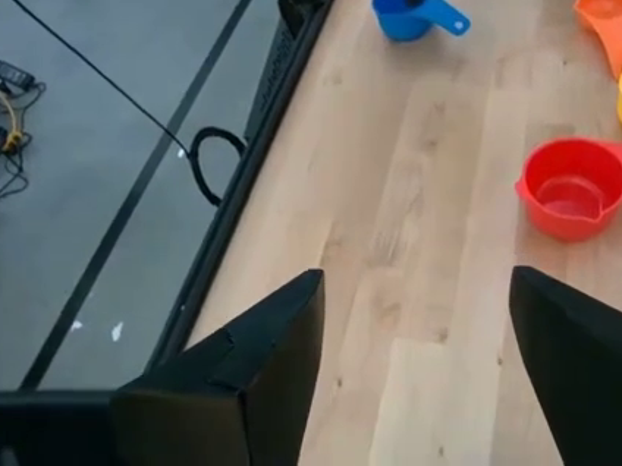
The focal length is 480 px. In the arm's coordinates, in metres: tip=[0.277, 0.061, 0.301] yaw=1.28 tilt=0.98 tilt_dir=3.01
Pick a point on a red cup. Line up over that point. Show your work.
Red cup: at (586, 172)
Going straight down, the gripper lands at: (490, 460)
Error right in the picture: about 0.119 m
Error up in the picture: about 0.233 m
Picture right, in the arm's axes = (cos(yaw), sin(yaw)) = (cos(1.28), sin(1.28)) = (0.287, 0.958)
Picture up, in the arm's axes = (-sin(yaw), cos(yaw)) = (-0.958, 0.287)
Move = error right * picture right + error up * picture up = 0.119 * (0.287, 0.958) + 0.233 * (-0.958, 0.287) = (-0.189, 0.181) m
Target = tip + move = (0.277, 0.061) + (-0.189, 0.181) = (0.088, 0.242) m
Length of the move = sqrt((-0.189)^2 + 0.181^2) = 0.262 m
Lined up before moving (within 0.02 m)? 0.262 >= 0.02, so no
